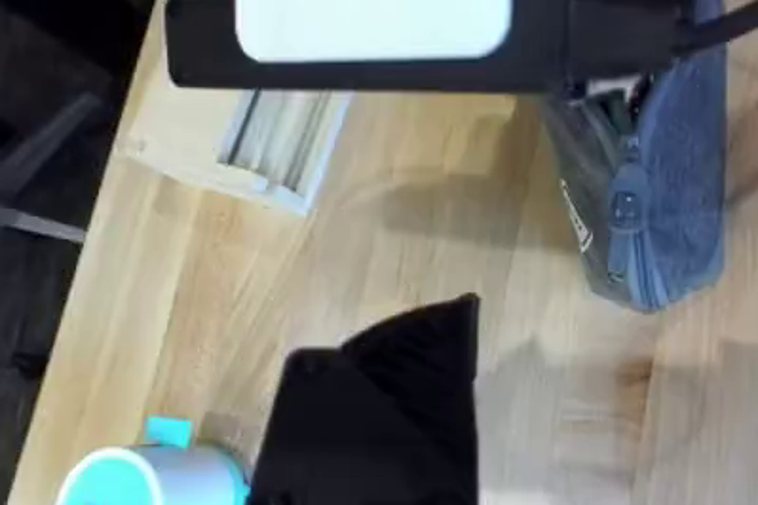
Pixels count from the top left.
Depth to the bag at <641, 162>, please. Use centimetres. A rough figure will do. Don't use digits. Answer: thirty-two centimetres
teleop here, will the bag at <641, 162> fit between the pads at 15 centimetres open? Answer: yes
